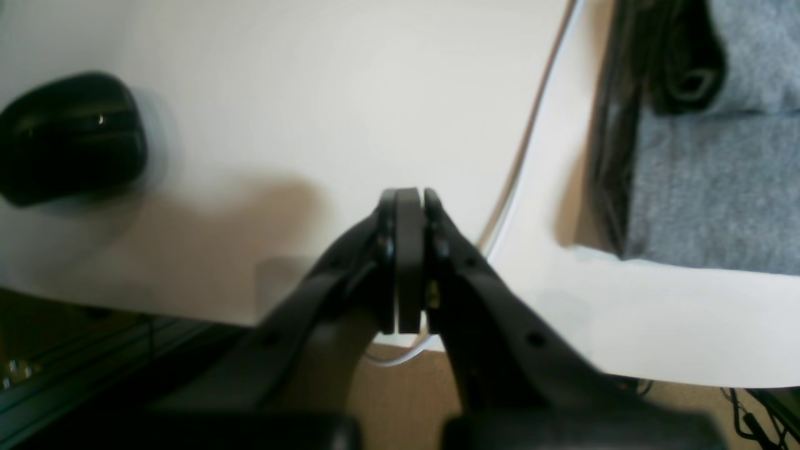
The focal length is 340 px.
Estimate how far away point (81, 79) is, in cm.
18.2
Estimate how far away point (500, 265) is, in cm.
17.5
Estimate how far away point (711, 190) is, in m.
0.15
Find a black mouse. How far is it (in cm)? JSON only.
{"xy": [73, 145], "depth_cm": 17.9}
